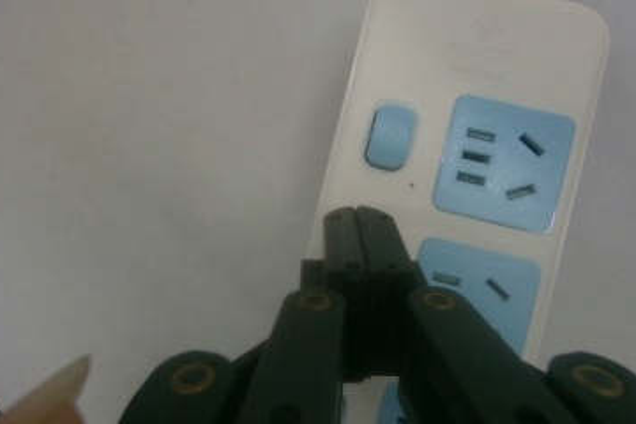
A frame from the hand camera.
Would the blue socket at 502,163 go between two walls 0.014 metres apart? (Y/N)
N
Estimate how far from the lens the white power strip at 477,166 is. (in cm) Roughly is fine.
11 centimetres
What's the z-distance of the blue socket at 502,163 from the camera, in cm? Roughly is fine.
11 centimetres
